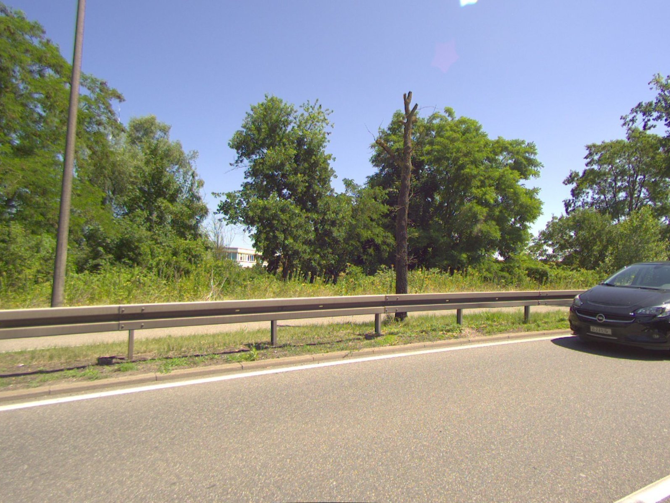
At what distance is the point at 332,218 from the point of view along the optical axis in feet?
70.8

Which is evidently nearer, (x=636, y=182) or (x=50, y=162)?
(x=50, y=162)

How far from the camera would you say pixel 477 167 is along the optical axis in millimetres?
22972

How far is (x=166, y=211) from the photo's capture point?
23.0 m

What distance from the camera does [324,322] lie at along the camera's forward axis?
26.0 ft

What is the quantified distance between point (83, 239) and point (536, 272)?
953 inches

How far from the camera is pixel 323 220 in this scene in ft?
69.6

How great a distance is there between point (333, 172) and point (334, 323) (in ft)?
48.7

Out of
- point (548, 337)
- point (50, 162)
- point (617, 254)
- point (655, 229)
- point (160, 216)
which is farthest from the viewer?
point (655, 229)

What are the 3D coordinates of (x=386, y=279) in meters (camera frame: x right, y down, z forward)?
(1.61, 0.85, 12.95)

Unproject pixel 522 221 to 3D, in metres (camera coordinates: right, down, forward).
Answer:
(11.24, -1.72, 24.85)

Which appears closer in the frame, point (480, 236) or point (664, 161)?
point (664, 161)

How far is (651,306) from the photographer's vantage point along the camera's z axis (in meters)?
6.80

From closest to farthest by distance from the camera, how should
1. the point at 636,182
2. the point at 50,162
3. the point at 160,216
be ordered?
the point at 50,162
the point at 160,216
the point at 636,182

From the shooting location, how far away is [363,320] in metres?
8.66

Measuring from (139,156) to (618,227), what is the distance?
28.4m

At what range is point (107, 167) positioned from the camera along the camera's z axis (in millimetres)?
23349

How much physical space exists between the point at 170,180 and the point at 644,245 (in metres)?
26.5

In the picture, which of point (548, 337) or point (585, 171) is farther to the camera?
point (585, 171)

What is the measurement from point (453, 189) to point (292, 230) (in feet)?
37.0

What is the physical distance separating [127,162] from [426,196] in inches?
740

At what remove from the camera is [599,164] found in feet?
135

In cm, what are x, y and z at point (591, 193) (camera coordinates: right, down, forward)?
(2550, -549, 4127)
